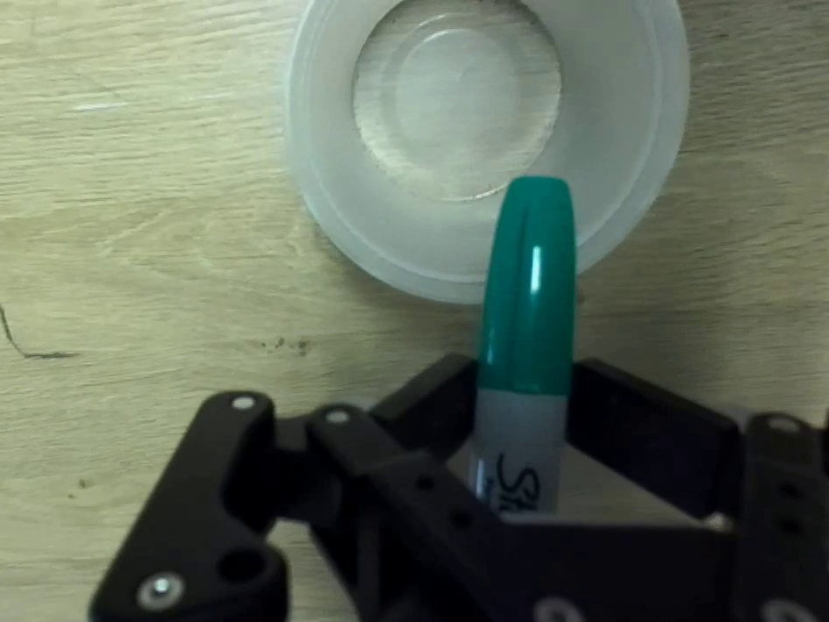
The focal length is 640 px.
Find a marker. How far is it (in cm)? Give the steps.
Location: (525, 341)
Endpoints: (480, 341), (572, 348)
Apparent size = √((572 - 480)² + (348 - 341)²) = 92 px
Real size ≈ 2.1 cm
Distance from the camera = focal length × real size / apparent size = 640 × 2.1 / 92 = 14.6 cm
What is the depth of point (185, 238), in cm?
27.0
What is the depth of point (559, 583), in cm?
7.4
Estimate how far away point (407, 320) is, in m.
0.28
